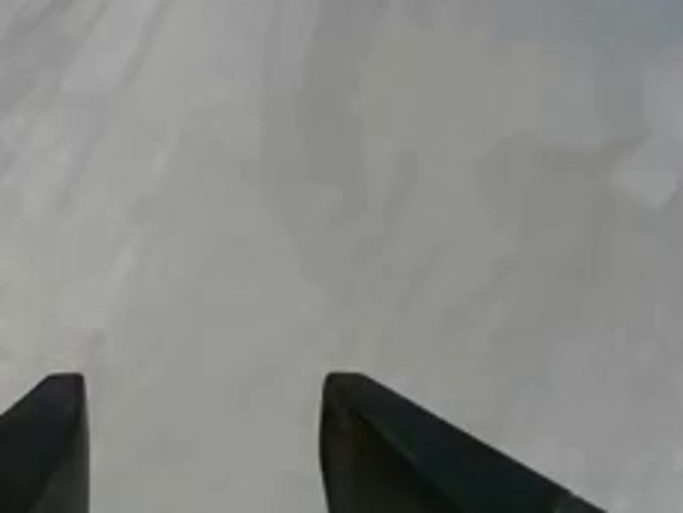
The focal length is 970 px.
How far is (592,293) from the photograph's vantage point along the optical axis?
0.830ft

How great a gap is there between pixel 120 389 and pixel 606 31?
0.243 metres

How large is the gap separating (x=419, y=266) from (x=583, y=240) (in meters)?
0.054

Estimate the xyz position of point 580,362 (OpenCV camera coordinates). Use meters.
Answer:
(0.051, 0.024, 0.233)

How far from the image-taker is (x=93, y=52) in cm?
24.7

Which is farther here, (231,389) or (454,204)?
(454,204)

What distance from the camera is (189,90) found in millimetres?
250

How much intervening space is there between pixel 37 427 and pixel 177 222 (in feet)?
0.430

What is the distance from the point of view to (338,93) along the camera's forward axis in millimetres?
274

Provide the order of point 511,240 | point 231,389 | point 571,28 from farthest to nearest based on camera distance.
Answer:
point 571,28
point 511,240
point 231,389

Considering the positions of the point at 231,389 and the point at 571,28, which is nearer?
the point at 231,389

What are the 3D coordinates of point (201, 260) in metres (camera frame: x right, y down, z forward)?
(-0.031, 0.001, 0.210)

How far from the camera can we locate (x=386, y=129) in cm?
27.1

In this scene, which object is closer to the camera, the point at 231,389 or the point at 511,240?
the point at 231,389

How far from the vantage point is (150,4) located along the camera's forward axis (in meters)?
0.272

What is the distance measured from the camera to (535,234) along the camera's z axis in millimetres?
261

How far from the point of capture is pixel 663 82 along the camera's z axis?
347mm

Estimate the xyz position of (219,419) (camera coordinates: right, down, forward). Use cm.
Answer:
(-2.3, 3.1, 18.3)

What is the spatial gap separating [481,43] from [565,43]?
35 millimetres

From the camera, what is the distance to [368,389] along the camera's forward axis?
10.5 centimetres

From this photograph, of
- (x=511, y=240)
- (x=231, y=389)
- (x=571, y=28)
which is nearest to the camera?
(x=231, y=389)

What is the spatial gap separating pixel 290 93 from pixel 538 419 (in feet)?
0.351

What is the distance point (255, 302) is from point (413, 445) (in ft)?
0.402
